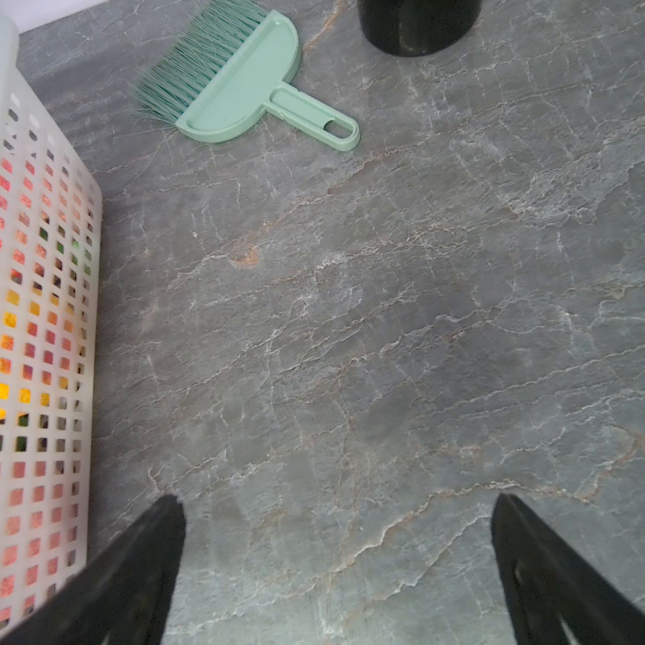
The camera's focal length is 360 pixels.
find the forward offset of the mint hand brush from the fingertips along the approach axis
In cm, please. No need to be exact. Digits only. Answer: 27
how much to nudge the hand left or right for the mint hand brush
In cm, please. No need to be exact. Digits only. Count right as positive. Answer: -9
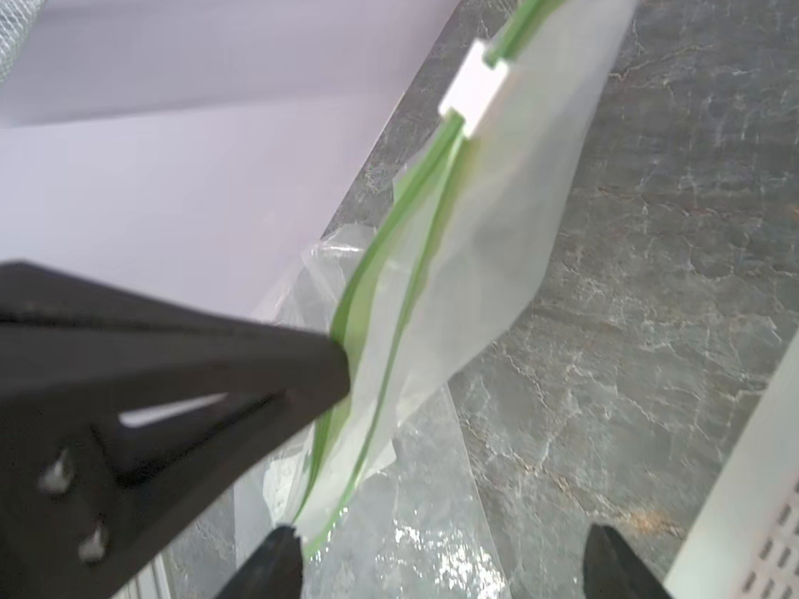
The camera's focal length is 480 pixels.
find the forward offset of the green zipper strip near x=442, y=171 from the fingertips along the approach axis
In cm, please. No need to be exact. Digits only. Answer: 4
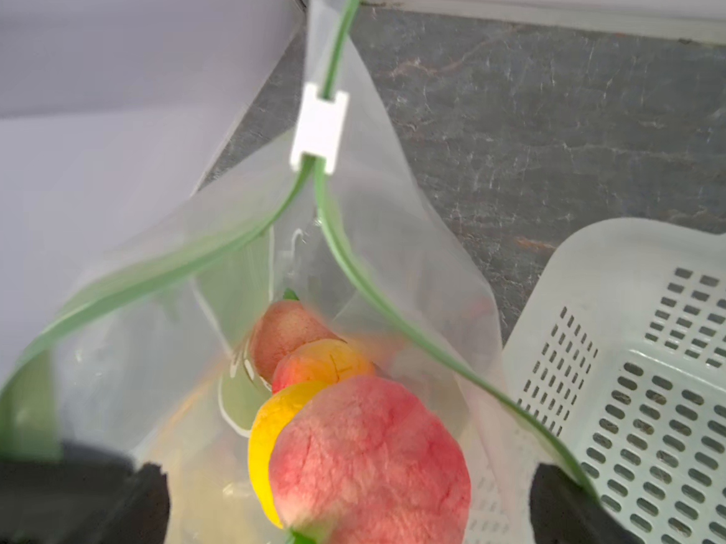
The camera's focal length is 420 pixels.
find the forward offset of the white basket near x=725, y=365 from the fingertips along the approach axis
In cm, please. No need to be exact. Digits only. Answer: 12
